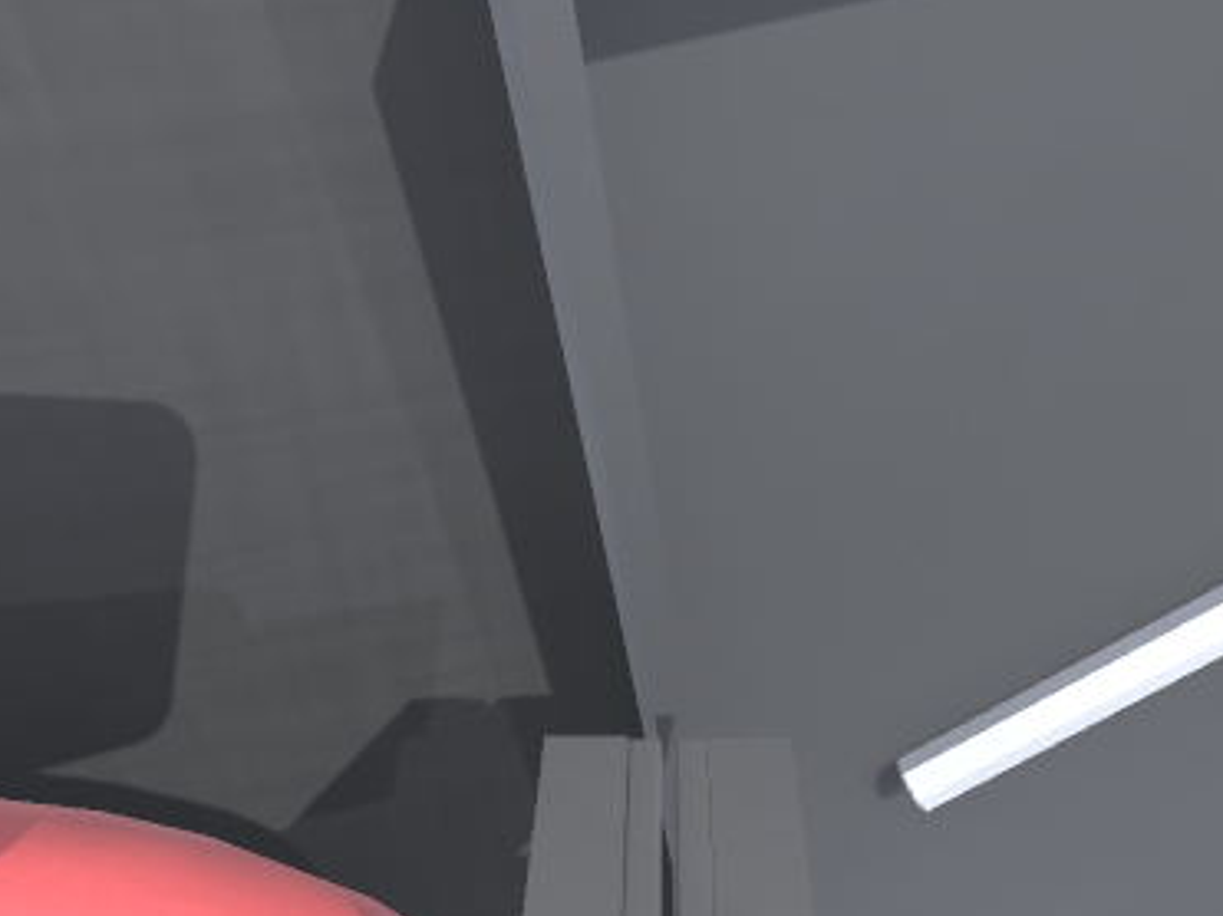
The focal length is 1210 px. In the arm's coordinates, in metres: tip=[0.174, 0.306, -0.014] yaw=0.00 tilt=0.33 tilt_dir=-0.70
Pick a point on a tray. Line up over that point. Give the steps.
Tray: at (1040, 364)
Spot straight below the gripper: (588, 561)
Offset right in the image ~ 0.041 m
Offset up in the image ~ 0.017 m
Image right, in the arm's axes = (cos(yaw), sin(yaw)) = (cos(0.00), sin(0.00)) = (1.000, 0.000)
Image up, in the arm's axes = (-sin(yaw), cos(yaw)) = (0.000, 1.000)
Move = offset right * image right + offset up * image up = 0.041 * (1.000, 0.000) + 0.017 * (0.000, 1.000) = (0.041, 0.017) m
Goal = tip + move = (0.174, 0.306) + (0.041, 0.017) = (0.215, 0.323) m
Length of the move = sqrt(0.041**2 + 0.017**2) = 0.044 m
Lined up before the move (within 0.02 m)? 0.044 >= 0.02, so no
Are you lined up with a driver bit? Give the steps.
Driver bit: at (1102, 683)
Spot straight below the gripper: (588, 561)
Offset right in the image ~ 0.057 m
Offset up in the image ~ -0.029 m
Image right, in the arm's axes = (cos(yaw), sin(yaw)) = (cos(0.00), sin(0.00)) = (1.000, 0.000)
Image up, in the arm's axes = (-sin(yaw), cos(yaw)) = (0.000, 1.000)
Move = offset right * image right + offset up * image up = 0.057 * (1.000, 0.000) + (-0.029) * (0.000, 1.000) = (0.057, -0.029) m
Goal = tip + move = (0.174, 0.306) + (0.057, -0.029) = (0.231, 0.277) m
Length of the move = sqrt(0.057**2 + (-0.029)**2) = 0.064 m
Lined up (within 0.02 m)? 0.064 >= 0.02, so no
